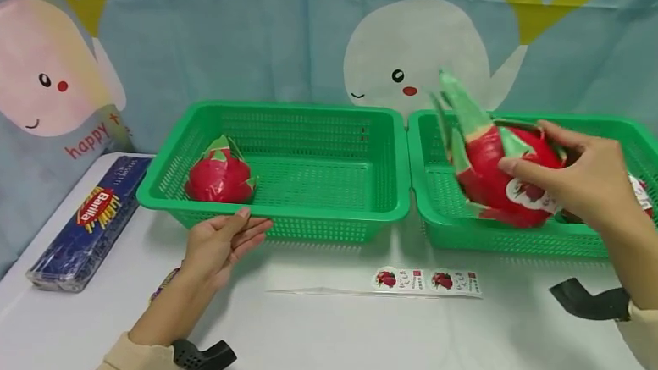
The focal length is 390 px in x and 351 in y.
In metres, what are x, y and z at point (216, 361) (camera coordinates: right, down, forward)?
(-0.111, 0.192, 0.368)

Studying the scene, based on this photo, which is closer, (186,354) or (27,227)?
(186,354)

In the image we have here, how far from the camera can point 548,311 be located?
48.9 centimetres

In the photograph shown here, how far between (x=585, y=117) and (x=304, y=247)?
48.4 centimetres

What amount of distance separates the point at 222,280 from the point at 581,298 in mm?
353

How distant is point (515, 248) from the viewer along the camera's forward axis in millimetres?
558

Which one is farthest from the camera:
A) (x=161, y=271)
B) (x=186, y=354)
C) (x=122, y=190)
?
(x=122, y=190)

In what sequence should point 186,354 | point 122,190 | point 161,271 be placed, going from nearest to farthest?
point 186,354 → point 161,271 → point 122,190

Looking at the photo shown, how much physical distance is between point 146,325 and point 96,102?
1.623ft

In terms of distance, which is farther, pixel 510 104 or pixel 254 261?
pixel 510 104

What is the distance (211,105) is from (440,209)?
15.91 inches

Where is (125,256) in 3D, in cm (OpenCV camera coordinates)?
(-28.7, 11.2, 53.7)

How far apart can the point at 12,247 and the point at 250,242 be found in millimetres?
342

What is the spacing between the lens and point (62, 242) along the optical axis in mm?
511

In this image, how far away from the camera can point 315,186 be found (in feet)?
2.127

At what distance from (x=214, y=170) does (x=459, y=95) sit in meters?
0.325

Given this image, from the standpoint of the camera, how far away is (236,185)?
547 millimetres

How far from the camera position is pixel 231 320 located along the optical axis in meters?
0.468

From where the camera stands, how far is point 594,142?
0.358 meters

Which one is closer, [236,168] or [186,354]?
[186,354]

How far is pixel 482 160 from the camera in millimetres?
406

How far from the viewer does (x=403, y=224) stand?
23.59 inches

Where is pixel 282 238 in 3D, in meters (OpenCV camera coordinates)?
(-0.069, 0.087, 0.569)
